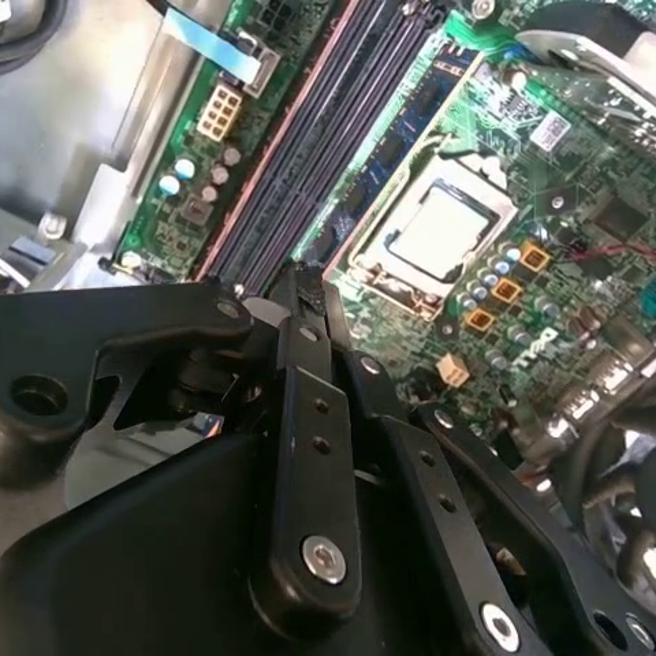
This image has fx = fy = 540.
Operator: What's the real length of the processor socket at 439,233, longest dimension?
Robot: Approximately 75 mm.
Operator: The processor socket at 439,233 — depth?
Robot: Approximately 236 mm.
